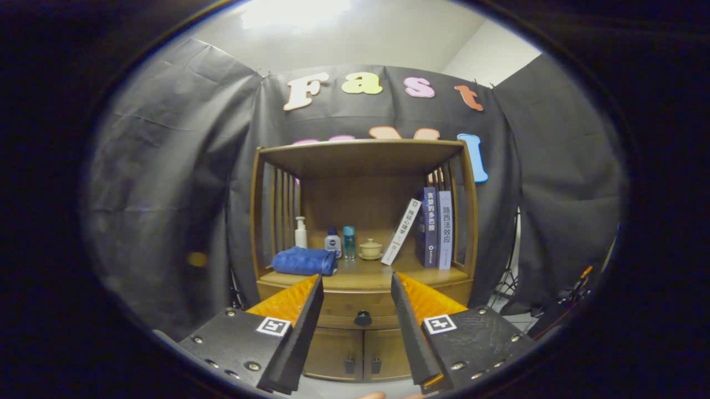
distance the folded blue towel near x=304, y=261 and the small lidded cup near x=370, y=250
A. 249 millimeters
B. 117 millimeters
A. 249 millimeters
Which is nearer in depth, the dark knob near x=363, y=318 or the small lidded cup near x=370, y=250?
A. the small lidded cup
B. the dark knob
B. the dark knob
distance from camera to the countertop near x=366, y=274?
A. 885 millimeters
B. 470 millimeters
B. 470 millimeters
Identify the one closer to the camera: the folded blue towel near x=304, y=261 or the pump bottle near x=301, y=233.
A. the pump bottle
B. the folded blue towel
B. the folded blue towel
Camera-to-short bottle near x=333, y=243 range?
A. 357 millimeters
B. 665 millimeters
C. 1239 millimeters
B. 665 millimeters
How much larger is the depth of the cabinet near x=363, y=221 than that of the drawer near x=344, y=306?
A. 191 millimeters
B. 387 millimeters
B. 387 millimeters
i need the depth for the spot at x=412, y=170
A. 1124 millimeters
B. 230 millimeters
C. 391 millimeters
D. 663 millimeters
D. 663 millimeters
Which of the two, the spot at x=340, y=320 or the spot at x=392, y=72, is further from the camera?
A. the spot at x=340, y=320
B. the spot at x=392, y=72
B. the spot at x=392, y=72
